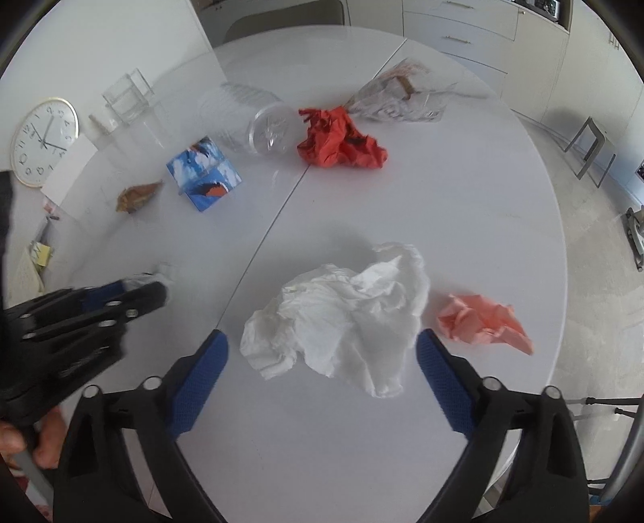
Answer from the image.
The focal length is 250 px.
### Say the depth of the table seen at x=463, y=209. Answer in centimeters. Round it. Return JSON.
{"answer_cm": 16}

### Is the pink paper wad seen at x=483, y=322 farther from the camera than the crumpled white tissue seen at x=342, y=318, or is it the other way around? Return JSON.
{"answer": "crumpled white tissue"}

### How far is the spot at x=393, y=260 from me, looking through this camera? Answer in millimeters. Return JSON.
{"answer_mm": 138}

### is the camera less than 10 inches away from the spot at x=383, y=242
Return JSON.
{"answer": true}

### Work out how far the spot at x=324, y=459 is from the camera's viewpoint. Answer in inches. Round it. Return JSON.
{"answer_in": 5}

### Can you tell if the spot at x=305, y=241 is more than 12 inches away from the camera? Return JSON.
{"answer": false}

